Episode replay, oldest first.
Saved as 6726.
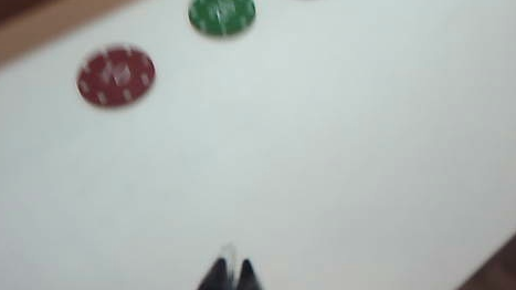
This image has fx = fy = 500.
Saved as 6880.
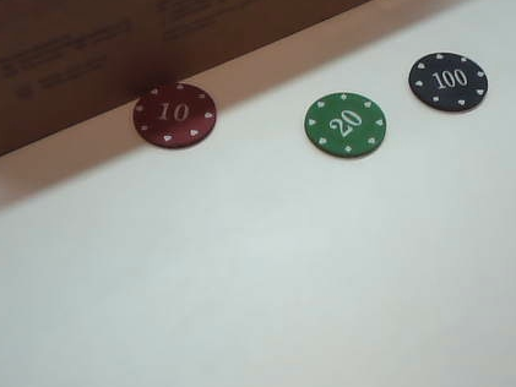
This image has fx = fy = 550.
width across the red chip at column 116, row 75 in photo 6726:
4 cm
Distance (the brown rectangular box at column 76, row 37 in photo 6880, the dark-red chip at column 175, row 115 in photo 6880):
5 cm
